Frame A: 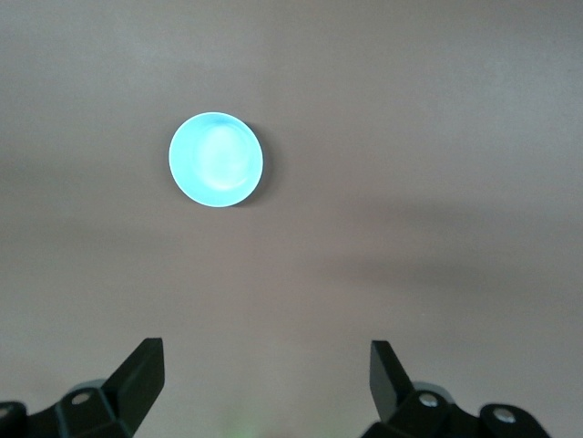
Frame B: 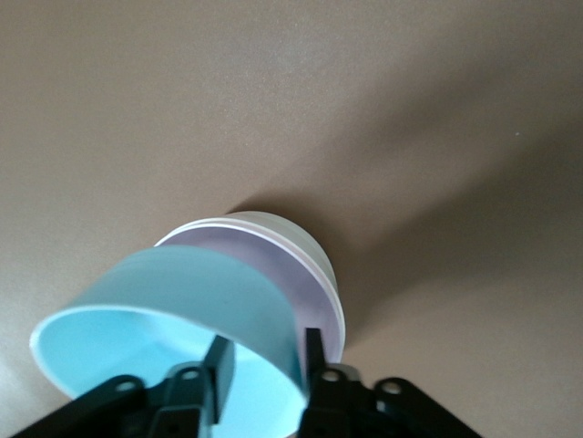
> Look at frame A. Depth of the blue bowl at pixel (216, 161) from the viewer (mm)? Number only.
486
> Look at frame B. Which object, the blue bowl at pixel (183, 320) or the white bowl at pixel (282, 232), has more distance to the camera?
white bowl
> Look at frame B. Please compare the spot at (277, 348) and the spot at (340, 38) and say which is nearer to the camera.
spot at (277, 348)
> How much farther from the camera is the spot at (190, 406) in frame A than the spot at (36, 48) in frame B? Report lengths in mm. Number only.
389
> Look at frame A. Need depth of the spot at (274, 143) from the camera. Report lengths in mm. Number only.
483
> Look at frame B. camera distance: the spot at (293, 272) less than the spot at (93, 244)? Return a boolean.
True
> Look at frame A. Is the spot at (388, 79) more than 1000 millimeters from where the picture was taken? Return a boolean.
False
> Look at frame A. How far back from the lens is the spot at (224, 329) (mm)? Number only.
564
